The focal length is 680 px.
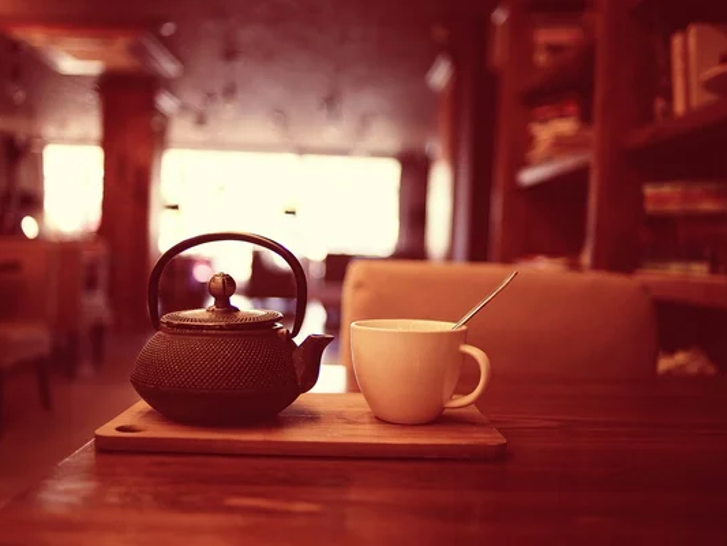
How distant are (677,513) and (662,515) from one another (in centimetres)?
1

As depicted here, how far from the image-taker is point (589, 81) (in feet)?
7.85

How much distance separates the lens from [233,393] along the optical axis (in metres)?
0.63

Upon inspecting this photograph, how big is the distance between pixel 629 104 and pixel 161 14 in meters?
5.15

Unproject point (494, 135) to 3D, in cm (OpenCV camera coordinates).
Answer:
(97, -101, 506)

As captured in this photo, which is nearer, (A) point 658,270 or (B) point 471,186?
(A) point 658,270

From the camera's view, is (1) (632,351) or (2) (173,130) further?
(2) (173,130)

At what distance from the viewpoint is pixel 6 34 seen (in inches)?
261

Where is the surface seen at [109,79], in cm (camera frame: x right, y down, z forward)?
(-290, -221, 775)

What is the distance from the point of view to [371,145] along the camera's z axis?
14.0 metres

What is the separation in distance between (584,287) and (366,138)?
12.0 meters

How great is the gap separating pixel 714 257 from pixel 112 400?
363cm

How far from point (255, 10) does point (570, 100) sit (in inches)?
158

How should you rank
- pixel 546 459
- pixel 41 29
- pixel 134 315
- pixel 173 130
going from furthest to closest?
pixel 173 130 → pixel 134 315 → pixel 41 29 → pixel 546 459

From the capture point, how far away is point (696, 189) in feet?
5.25

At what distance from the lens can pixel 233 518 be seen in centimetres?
45

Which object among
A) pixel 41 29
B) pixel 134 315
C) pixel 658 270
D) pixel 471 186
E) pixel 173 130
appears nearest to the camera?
pixel 658 270

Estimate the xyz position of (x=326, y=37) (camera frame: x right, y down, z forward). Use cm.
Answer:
(-35, -222, 644)

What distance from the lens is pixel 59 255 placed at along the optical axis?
4.41 meters

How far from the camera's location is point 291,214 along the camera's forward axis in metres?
12.9

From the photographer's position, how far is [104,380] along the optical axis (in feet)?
15.9

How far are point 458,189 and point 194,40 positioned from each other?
3.08 meters

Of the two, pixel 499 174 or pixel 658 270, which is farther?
pixel 499 174
